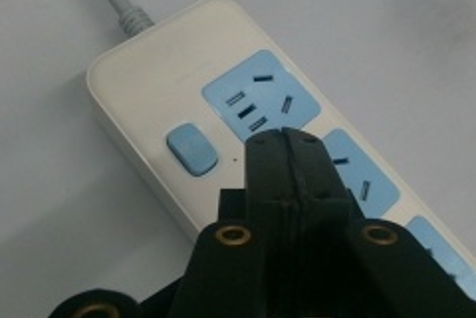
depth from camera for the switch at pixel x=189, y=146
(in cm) About 14.7 centimetres.
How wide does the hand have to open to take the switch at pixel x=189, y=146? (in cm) About 1.3 centimetres.
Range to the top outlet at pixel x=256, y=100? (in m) About 0.159 metres.
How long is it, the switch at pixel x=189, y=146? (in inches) About 0.8 inches.
